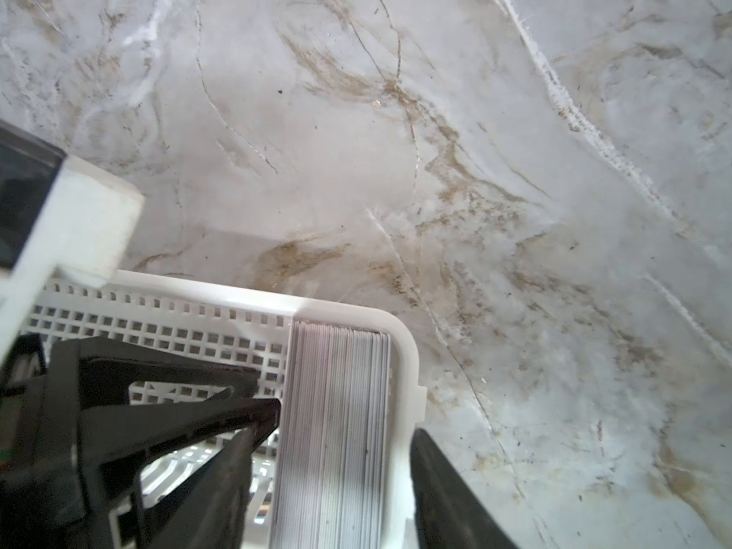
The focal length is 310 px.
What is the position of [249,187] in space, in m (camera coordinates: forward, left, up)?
(0.189, 0.075, 0.052)

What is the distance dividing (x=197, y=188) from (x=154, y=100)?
7.0 cm

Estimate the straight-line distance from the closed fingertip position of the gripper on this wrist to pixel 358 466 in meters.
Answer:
0.028

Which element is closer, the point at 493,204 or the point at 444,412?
the point at 444,412

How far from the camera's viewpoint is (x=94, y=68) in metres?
0.196

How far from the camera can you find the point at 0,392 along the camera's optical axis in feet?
0.290

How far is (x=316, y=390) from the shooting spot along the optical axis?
11.9cm

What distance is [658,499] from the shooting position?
0.174 metres

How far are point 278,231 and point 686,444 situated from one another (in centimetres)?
24.3

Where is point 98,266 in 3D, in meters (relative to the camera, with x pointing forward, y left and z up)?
(0.078, 0.075, 0.002)

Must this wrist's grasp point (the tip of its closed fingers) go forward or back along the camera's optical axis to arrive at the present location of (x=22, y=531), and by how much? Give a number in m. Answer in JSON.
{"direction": "back", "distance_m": 0.028}

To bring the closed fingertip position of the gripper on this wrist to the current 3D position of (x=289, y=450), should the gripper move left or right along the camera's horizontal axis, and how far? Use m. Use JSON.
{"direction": "left", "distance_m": 0.019}

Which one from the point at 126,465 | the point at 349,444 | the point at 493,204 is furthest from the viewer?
the point at 493,204

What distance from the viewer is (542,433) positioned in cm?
17.6

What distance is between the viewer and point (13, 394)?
0.091 meters

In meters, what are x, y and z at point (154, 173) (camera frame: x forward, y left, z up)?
(0.187, 0.140, 0.062)

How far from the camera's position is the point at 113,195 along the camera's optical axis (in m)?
0.076

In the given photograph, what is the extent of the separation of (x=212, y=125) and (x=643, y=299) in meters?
0.275

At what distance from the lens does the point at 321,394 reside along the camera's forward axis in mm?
119

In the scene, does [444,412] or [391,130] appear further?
[391,130]

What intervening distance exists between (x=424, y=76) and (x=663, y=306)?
0.608 ft

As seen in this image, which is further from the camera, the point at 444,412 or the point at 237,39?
the point at 237,39

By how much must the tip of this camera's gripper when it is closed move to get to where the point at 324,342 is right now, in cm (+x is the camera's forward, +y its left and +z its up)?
(2.7, 0.7, 2.5)

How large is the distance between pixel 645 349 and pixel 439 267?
0.115 m

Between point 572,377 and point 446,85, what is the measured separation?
0.177m

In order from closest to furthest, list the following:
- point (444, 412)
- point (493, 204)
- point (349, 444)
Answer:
point (349, 444), point (444, 412), point (493, 204)

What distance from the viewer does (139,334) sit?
0.554 ft
